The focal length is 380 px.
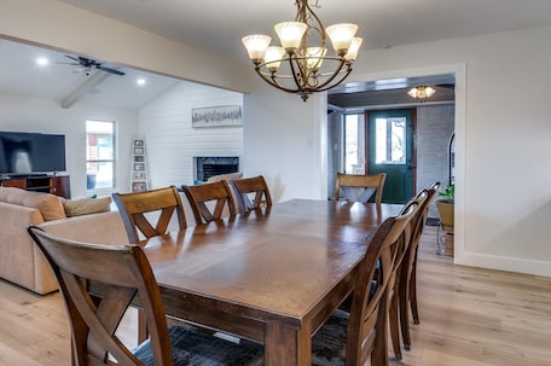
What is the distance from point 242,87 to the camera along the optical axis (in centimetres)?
512

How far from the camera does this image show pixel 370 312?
1542 millimetres

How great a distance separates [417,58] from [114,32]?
3205 mm

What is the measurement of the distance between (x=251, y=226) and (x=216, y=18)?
205cm

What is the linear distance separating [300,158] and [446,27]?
2.27 m

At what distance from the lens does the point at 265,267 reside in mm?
1483

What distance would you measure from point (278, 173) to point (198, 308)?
3992 mm

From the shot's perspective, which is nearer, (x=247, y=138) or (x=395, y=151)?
(x=247, y=138)

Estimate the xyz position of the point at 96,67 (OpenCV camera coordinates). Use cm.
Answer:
(-287, -185, 578)

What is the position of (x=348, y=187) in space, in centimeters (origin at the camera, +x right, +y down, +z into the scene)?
(69, 4, 361)

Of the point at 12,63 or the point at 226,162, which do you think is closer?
the point at 12,63

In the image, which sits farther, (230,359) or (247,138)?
(247,138)

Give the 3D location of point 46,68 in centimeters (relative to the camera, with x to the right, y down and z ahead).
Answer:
(-417, -209, 656)

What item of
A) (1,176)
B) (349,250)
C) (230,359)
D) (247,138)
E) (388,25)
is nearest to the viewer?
(230,359)

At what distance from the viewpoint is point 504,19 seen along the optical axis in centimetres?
345

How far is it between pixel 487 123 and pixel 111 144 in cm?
798

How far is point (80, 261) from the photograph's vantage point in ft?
3.13

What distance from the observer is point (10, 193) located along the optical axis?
3.41m

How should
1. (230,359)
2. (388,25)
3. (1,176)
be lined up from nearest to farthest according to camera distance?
(230,359) → (388,25) → (1,176)

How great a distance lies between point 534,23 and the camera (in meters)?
3.57

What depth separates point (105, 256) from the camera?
902 mm

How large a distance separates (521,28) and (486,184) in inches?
62.1

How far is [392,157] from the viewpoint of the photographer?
7.72 metres
